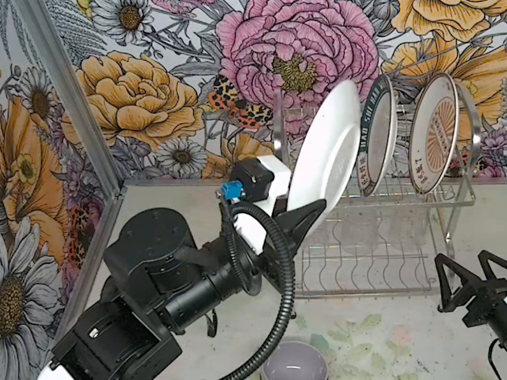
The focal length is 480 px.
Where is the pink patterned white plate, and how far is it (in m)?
(431, 131), 0.863 m
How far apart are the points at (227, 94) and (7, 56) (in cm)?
41.7
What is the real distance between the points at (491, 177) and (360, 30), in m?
0.559
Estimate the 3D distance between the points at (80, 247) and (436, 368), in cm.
83.9
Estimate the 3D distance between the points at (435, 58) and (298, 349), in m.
0.664
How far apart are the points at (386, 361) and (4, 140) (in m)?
0.805
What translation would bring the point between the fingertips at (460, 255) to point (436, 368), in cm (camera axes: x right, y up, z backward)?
1.2, -22.9, -21.2
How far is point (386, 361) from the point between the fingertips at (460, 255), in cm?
32.1
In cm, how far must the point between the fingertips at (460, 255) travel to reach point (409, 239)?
32.8
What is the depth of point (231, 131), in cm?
117.1
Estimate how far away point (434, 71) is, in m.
1.054
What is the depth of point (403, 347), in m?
0.953
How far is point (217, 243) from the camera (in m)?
0.480
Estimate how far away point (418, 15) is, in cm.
96.7
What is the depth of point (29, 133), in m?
0.931
